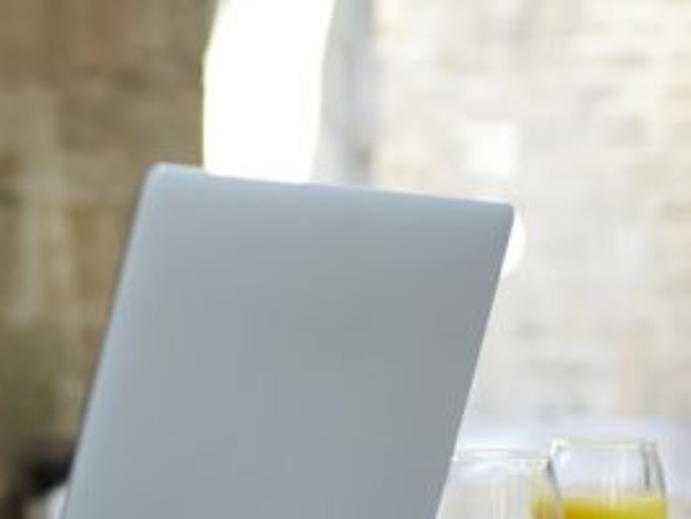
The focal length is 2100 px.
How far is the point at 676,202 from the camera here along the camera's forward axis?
16.1ft

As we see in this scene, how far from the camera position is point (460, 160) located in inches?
197

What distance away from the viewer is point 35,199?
16.0 ft

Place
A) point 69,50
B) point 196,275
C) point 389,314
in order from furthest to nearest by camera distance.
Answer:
point 69,50
point 389,314
point 196,275

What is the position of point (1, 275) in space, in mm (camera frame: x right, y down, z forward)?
(-814, 37, 4919)

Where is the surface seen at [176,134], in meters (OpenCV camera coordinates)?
(-0.39, -0.29, 4.79)

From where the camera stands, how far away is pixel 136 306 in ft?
2.88

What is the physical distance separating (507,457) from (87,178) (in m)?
3.59

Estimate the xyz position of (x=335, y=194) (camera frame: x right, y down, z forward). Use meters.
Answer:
(-0.01, -0.03, 1.01)

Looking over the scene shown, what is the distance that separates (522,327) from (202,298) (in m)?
4.11

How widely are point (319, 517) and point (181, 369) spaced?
22 centimetres

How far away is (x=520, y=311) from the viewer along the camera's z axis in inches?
196

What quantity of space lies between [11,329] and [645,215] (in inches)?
59.0

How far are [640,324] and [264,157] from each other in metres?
0.96

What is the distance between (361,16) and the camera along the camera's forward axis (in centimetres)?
503

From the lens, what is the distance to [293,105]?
505 cm

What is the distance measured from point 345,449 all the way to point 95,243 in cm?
380

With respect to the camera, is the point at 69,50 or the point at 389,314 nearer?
the point at 389,314

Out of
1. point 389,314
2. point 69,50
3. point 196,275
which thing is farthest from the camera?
point 69,50

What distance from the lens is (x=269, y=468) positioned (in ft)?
3.41

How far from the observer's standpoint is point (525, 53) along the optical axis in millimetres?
4966

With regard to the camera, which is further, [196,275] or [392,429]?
[392,429]
